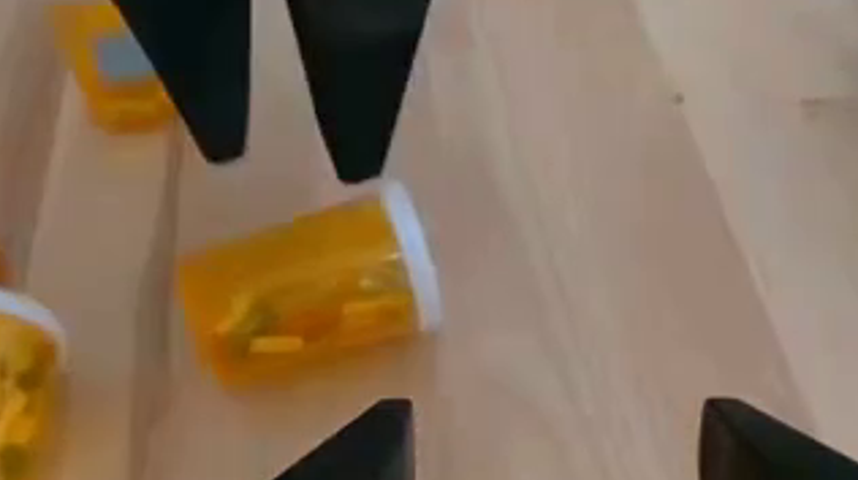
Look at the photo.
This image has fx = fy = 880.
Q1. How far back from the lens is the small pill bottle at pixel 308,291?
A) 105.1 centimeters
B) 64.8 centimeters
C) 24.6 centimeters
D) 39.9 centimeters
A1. C

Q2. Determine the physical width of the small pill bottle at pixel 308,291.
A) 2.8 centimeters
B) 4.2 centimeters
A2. B

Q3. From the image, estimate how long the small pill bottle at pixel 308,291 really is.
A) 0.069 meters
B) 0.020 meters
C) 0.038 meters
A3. A

